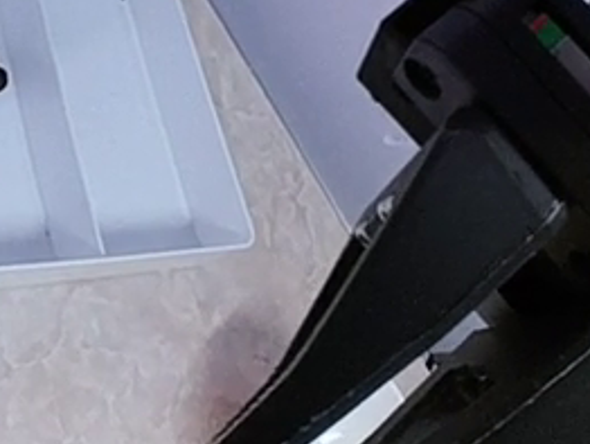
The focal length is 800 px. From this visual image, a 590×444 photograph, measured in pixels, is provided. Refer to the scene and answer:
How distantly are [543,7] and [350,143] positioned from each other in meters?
0.522

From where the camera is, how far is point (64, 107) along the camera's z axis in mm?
348

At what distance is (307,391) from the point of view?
114 mm

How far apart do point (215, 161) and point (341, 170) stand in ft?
0.769

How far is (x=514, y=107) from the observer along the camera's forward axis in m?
0.111

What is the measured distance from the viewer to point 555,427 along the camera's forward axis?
0.116 metres

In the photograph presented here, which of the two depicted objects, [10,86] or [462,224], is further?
[10,86]

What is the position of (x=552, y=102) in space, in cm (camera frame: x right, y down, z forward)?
(3.7, -1.6, 11.0)

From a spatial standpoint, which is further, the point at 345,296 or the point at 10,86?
the point at 10,86

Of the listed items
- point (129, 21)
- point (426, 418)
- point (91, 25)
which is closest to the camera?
point (426, 418)

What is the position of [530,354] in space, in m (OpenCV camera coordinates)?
(0.038, 0.022, 0.124)

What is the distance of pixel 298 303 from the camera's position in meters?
0.494

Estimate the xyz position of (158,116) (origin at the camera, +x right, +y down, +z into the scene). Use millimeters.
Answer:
(-77, -60, 446)

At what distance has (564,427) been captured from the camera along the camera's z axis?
11.6 cm

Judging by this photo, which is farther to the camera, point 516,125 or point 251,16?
point 251,16

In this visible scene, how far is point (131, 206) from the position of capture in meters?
0.405

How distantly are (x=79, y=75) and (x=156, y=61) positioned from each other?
0.057 m

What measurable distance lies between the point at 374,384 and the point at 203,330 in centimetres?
31.1

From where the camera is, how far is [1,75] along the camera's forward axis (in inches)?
13.60

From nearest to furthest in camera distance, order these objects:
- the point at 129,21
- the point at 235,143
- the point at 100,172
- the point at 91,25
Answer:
the point at 100,172 → the point at 91,25 → the point at 129,21 → the point at 235,143

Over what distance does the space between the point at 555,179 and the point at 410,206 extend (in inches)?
0.84

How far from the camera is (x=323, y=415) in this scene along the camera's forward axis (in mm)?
114

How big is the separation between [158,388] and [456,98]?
0.954ft
